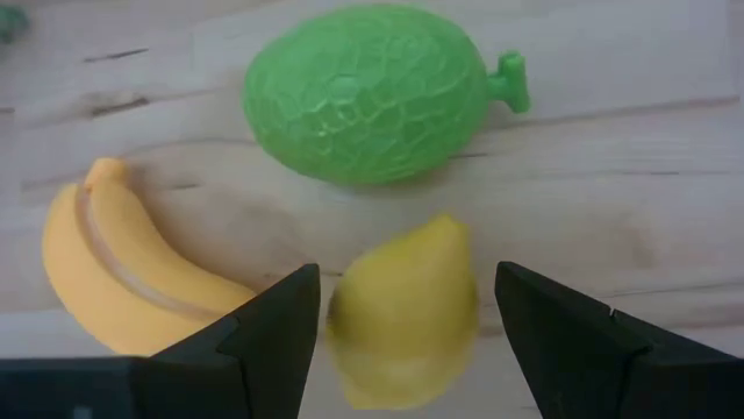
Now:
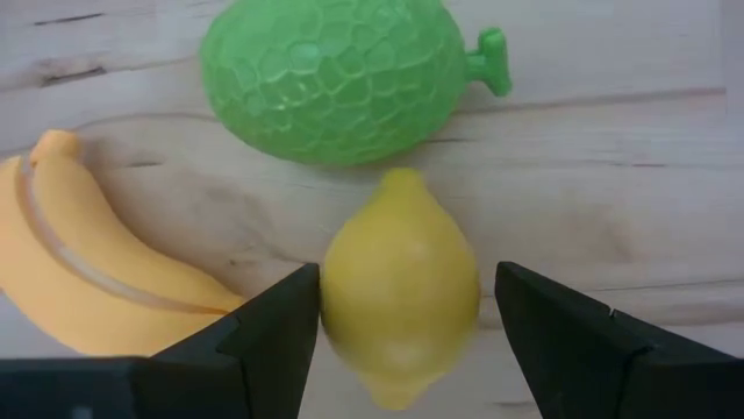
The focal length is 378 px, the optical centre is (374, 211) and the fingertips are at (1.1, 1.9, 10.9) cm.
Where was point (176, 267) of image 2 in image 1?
[215, 281]
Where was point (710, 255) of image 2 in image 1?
[733, 258]
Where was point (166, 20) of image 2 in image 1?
[204, 53]
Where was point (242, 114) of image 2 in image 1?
[285, 141]
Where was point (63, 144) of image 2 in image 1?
[112, 171]
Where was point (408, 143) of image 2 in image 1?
[436, 161]
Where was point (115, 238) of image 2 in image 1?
[163, 256]
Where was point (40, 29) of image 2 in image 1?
[89, 65]
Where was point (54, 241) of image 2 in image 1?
[109, 259]
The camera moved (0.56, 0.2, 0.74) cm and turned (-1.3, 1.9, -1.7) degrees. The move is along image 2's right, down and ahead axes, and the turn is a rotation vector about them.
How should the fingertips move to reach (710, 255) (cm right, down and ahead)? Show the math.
Match in image 1: (733, 258)
Lens distortion: small
Without the rotation = (733, 258) rotated by (1.3, -1.9, 1.7) degrees = (708, 258)
Shift in y = 258 - 255 = 3 px, too small to triangulate
Estimated depth ≈ 11.4 cm
Right of the camera ≈ 10.3 cm
Down from the camera ≈ 1.3 cm
From the fingertips = (right, down, depth) - fingertips = (10.3, 1.3, 11.4) - (1.1, 1.9, 10.9) = (9.2, -0.6, 0.5) cm
Between the fingers? no
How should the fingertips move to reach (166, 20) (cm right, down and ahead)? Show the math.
Match in image 1: (204, 53)
Lens distortion: small
Without the rotation = (204, 53) rotated by (1.3, -1.9, 1.7) degrees = (192, 35)
Shift in x = 192 - 166 = 26 px
Pixels from centre = 192 - 374 = -182 px
Depth = (focal length · move right - pixels from centre · move ahead) / shift = (378 · 0.56 - (-182) · 0.74) / 26 = (211.68 - (-134.68)) / 26 = 346.36 / 26 = 13.3 cm
Right of the camera = (x - centre x) · depth / focal length = (166 - 374) · 13.3 / 378 = -7.3 cm
Down from the camera = (y - centre y) · depth / focal length = (20 - 211) · 13.3 / 378 = -6.7 cm
From the fingertips = (right, down, depth) - fingertips = (-7.3, -6.7, 13.3) - (1.1, 1.9, 10.9) = (-8.4, -8.6, 2.4) cm
Between the fingers? no
